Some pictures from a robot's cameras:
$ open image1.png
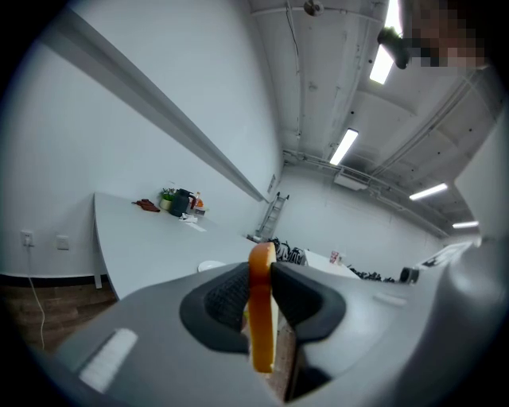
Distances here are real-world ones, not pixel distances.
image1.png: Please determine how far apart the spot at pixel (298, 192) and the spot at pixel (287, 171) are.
0.82 meters
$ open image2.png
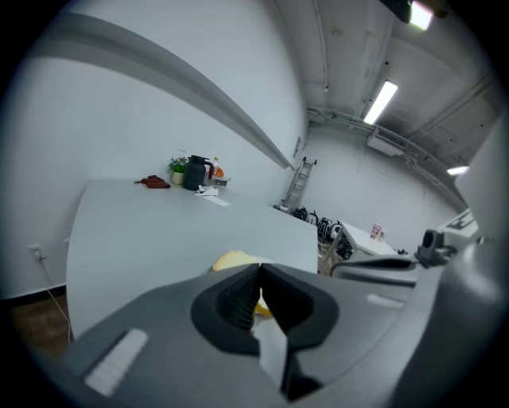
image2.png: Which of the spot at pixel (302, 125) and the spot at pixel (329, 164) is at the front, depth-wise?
the spot at pixel (302, 125)
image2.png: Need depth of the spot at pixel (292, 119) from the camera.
1.89 meters
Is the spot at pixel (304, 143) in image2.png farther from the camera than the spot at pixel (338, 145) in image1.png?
yep
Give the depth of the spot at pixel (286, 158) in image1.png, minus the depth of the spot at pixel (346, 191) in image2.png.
0.93 meters
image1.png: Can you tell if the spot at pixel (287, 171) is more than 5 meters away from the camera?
nope
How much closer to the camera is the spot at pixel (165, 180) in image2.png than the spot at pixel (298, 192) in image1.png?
3.07 meters
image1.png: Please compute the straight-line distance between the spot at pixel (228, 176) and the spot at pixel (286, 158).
2.74 meters
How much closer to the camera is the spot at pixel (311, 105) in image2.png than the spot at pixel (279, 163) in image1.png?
1.12 meters
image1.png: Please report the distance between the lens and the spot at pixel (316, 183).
3.70 meters
